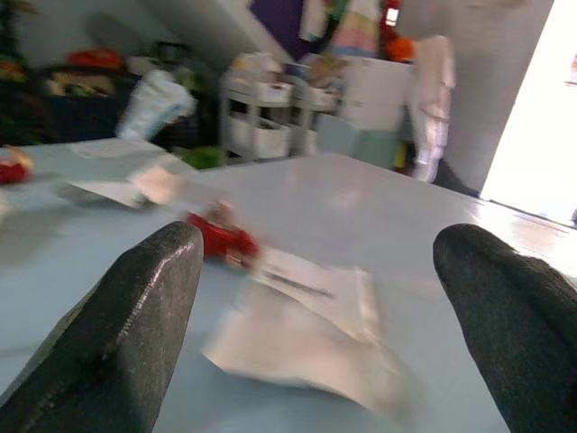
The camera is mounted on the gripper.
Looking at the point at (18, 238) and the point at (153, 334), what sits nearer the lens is the point at (153, 334).
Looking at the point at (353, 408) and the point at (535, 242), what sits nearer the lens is the point at (353, 408).
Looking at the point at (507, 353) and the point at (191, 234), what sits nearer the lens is the point at (507, 353).
